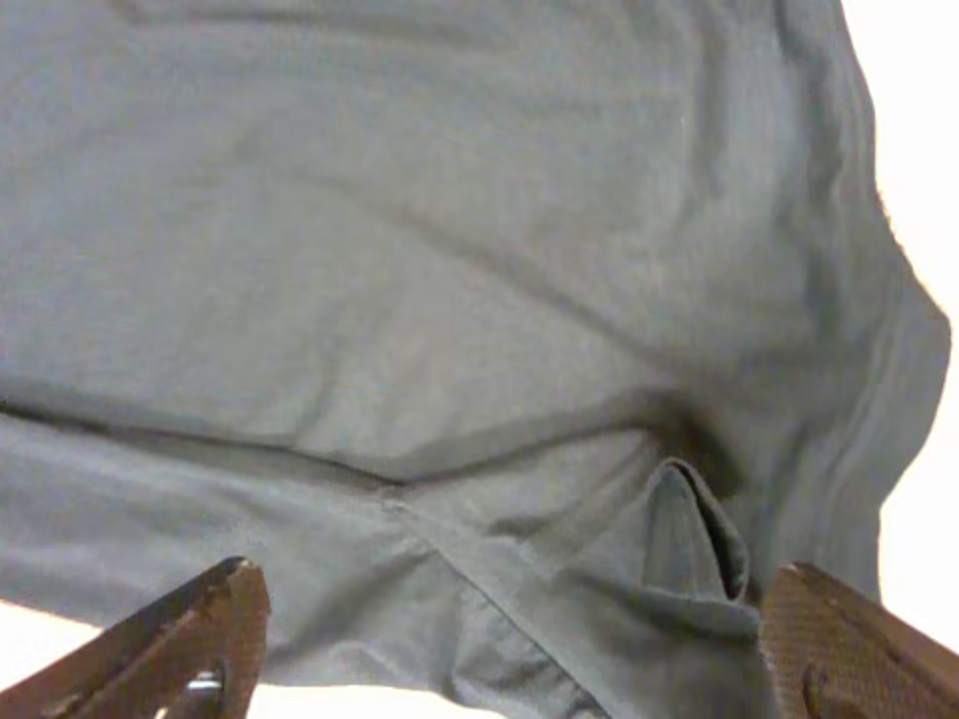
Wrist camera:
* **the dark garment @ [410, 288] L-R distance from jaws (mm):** left by 50
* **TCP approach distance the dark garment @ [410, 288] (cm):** 22
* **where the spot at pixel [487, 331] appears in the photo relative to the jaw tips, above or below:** above
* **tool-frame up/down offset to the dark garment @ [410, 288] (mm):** down by 27
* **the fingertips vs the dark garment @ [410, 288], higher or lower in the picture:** lower
